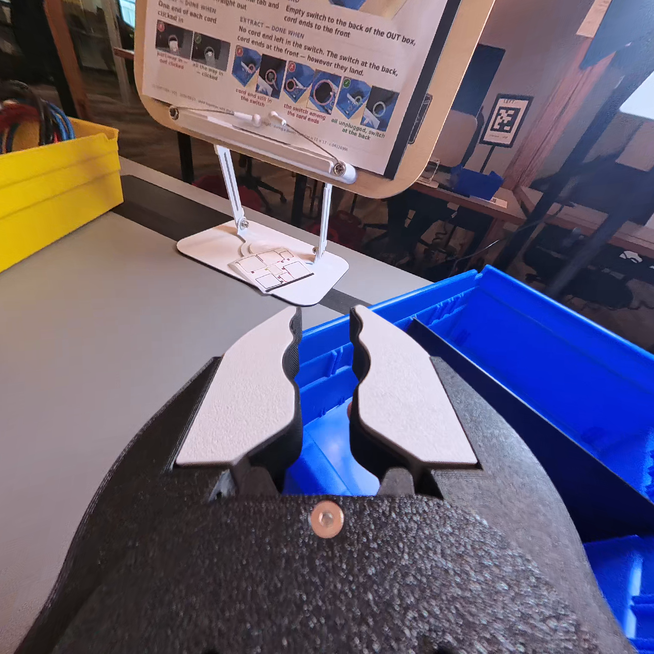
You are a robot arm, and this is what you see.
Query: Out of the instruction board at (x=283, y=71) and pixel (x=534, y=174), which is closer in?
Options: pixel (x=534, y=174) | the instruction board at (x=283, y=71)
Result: the instruction board at (x=283, y=71)
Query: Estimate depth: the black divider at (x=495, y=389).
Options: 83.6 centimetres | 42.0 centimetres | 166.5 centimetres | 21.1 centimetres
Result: 21.1 centimetres
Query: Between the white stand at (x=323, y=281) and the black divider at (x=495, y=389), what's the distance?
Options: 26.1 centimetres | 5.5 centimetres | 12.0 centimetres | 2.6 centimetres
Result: 26.1 centimetres
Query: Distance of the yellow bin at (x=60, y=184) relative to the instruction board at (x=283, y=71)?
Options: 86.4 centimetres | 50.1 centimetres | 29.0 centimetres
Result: 29.0 centimetres
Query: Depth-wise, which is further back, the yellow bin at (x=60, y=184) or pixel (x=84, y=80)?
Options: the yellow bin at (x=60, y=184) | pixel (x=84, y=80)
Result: pixel (x=84, y=80)
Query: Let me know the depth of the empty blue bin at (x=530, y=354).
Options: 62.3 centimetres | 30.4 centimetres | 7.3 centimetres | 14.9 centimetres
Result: 30.4 centimetres
